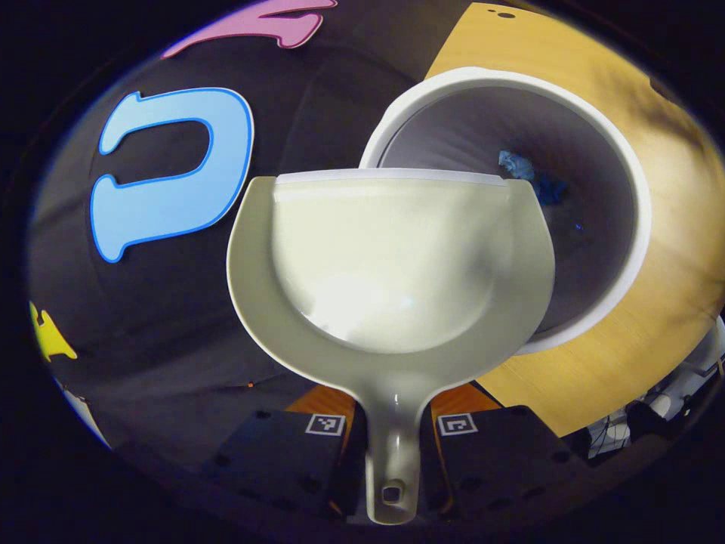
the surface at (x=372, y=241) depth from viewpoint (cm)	12.9
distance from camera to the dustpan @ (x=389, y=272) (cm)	12.8
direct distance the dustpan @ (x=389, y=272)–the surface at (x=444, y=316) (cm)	4.1
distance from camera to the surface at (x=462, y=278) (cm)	12.6
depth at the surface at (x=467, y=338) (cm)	11.8
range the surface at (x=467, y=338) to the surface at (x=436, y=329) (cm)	1.8
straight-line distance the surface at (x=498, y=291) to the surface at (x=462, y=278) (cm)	2.4
